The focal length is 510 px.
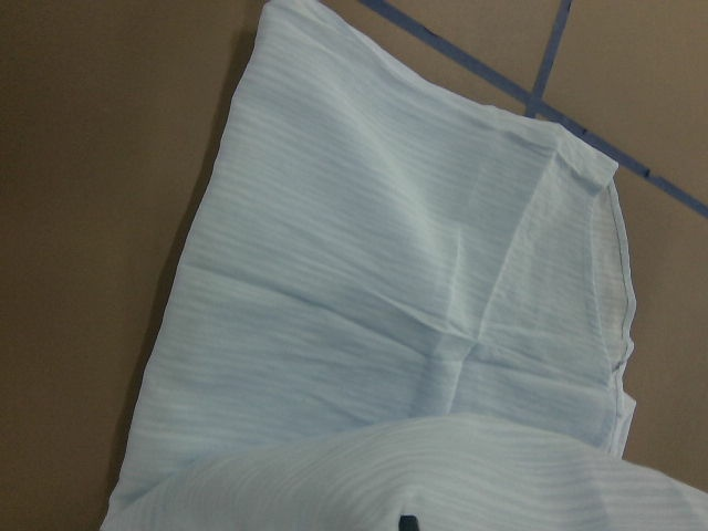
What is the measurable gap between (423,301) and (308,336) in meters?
0.075

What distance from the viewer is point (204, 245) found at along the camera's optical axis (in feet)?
0.901

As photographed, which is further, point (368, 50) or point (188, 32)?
point (368, 50)

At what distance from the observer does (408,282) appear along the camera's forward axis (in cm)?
31.1

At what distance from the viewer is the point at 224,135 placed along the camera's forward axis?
0.281 meters

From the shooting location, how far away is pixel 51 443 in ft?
0.842

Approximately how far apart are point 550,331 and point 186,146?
0.270 meters

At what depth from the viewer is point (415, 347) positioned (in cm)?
31.6

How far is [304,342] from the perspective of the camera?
0.291 metres

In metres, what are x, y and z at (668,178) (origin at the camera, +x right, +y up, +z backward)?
(0.258, 0.074, -0.422)

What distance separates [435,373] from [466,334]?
33mm

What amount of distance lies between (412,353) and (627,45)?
0.304 m

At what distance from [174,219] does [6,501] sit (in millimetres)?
161

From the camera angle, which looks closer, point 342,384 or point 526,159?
point 342,384

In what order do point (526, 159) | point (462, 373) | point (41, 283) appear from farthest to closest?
point (526, 159), point (462, 373), point (41, 283)

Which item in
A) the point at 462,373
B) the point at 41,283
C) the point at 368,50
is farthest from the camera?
the point at 462,373

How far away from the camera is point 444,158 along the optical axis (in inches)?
13.10

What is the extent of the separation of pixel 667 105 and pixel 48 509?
511 millimetres

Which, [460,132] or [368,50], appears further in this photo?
[460,132]

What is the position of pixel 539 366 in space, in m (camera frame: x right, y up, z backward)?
(0.130, -0.069, -0.362)

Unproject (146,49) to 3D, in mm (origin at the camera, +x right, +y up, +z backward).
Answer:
(-110, 116, -271)

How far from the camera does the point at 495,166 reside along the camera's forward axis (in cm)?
34.7

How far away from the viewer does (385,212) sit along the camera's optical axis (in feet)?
1.003
